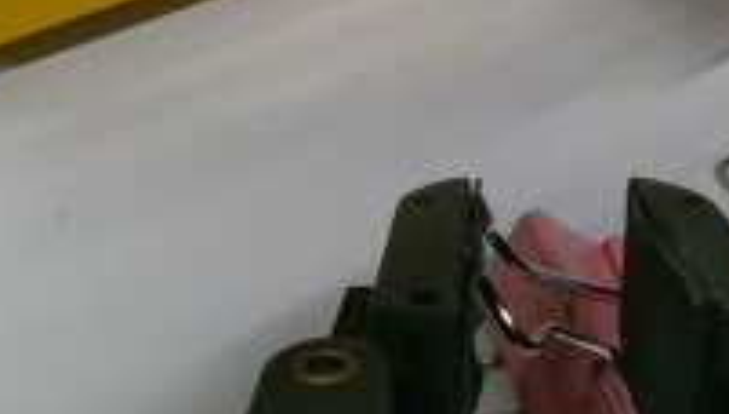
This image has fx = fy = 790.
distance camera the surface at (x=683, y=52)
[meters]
0.168 meters
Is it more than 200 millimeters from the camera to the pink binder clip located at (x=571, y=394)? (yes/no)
no
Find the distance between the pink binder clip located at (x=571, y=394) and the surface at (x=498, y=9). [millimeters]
98 millimeters
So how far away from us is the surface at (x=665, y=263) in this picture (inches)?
3.2 inches
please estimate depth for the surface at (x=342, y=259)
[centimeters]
14.1 centimeters
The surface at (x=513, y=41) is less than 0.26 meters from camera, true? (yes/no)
yes
